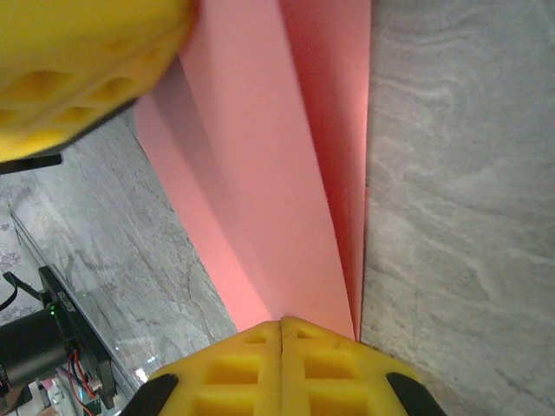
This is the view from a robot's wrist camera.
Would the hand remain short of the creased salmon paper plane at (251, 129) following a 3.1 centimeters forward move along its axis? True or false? false
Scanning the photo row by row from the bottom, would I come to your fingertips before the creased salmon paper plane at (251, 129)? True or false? True.
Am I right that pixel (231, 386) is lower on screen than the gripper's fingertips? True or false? True.
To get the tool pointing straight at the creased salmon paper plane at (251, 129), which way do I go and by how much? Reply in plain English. For the TCP to aim directly at the creased salmon paper plane at (251, 129), the required in-plane correction is 0.7 centimeters left and 5.4 centimeters up.
